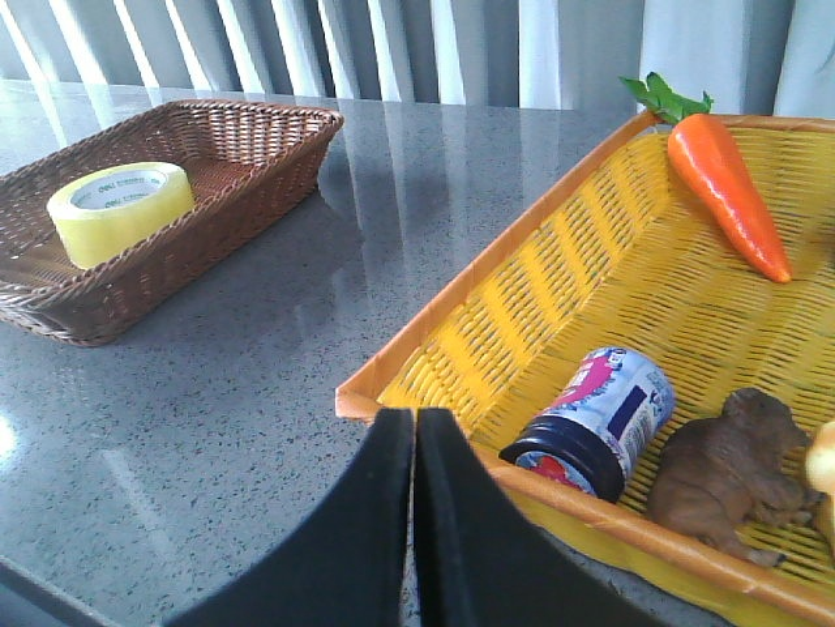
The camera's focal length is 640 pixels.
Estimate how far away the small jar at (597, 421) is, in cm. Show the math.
Real size: about 4.2 cm
Edges: (558, 397), (643, 450)
Size in pixels = sqrt((643 - 558)^2 + (450 - 397)^2) = 100 px
Depth = focal length * real size / size in pixels = 640 * 4.2 / 100 = 26.9 cm
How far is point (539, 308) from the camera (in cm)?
39.0
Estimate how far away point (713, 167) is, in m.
0.454
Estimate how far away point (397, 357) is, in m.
0.302
